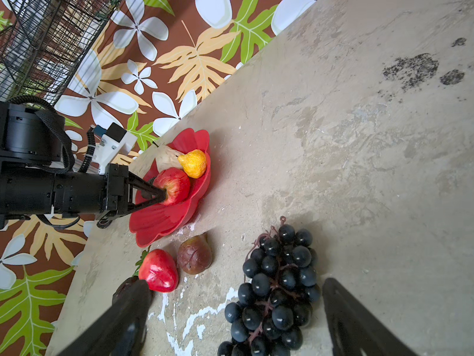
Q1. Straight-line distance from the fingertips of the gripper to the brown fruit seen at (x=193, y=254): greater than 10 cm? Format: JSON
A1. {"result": true}

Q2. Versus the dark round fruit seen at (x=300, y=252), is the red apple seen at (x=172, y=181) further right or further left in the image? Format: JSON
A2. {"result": "left"}

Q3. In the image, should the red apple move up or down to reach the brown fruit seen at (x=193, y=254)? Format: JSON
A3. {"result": "down"}

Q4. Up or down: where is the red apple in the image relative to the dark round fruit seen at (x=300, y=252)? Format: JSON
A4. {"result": "up"}

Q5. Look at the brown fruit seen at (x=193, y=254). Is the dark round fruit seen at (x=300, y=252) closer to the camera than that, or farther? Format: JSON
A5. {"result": "closer"}

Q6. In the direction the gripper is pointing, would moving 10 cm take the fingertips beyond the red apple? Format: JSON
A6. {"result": false}

